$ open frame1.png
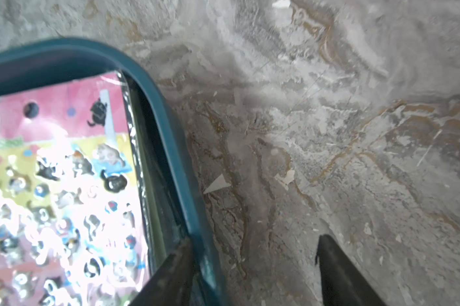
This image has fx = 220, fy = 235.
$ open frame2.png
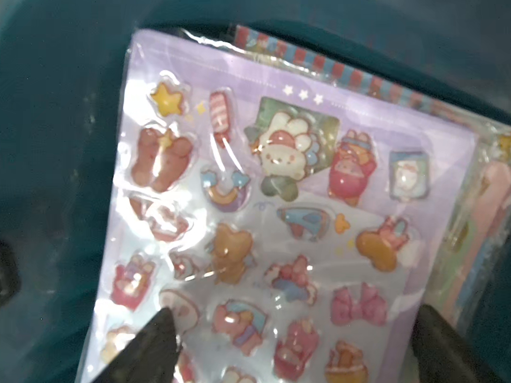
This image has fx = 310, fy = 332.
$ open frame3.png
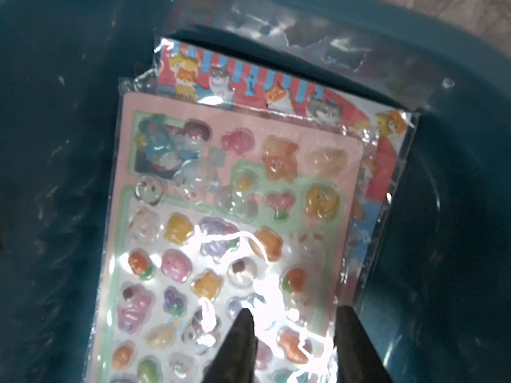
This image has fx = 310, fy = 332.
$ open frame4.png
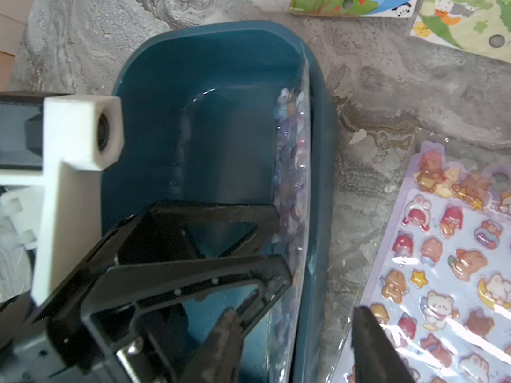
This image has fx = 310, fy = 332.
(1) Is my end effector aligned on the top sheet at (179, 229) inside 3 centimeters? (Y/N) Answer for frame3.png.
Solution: N
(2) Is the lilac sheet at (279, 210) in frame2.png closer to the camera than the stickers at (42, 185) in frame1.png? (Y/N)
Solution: Y
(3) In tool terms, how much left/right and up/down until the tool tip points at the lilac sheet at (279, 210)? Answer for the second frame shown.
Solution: 1 centimeter left, 3 centimeters up
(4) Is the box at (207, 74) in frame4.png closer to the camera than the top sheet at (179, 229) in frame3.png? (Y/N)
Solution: N
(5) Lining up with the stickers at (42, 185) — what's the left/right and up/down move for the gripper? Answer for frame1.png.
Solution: 11 centimeters left, 1 centimeter up
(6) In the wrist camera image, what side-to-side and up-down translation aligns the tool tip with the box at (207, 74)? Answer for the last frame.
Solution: 8 centimeters left, 2 centimeters up
